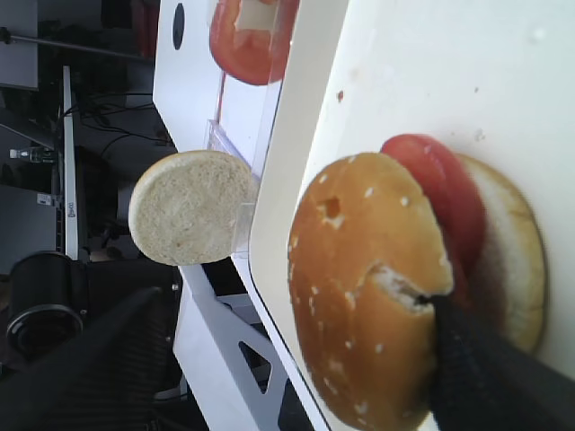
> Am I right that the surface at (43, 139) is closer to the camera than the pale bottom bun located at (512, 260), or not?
No.
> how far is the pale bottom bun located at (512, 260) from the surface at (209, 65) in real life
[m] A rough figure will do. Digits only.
0.39
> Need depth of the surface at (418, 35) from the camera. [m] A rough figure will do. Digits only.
0.19
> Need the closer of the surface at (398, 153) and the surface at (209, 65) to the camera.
surface at (398, 153)
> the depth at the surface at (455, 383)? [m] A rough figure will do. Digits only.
0.09
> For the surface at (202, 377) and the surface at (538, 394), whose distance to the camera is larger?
surface at (202, 377)
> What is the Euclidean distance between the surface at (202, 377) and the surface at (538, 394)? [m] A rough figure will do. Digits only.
0.45
